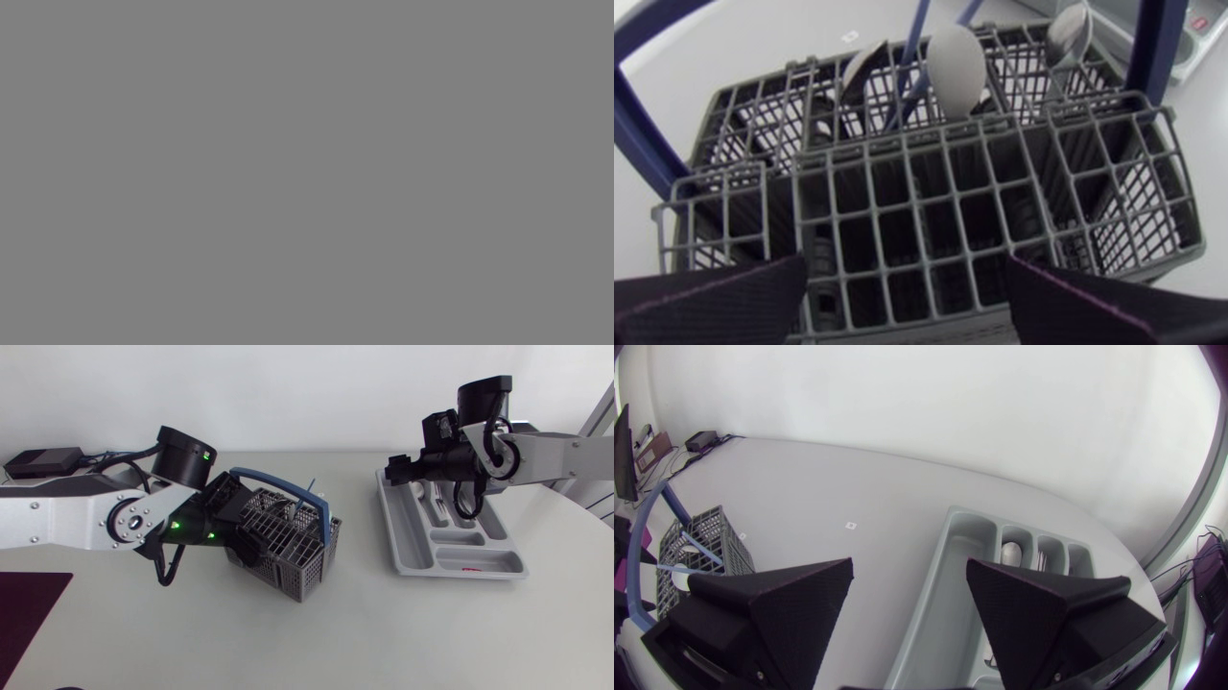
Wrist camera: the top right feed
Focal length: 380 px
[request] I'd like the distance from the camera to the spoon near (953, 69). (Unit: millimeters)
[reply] 152 millimeters
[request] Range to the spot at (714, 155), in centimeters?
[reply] 17.5 centimeters
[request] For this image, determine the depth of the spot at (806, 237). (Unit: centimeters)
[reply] 14.8 centimeters
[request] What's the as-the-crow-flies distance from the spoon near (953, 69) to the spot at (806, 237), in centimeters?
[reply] 9.1 centimeters
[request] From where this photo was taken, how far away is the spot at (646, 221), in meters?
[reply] 0.304 meters
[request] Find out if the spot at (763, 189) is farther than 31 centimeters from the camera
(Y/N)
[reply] N
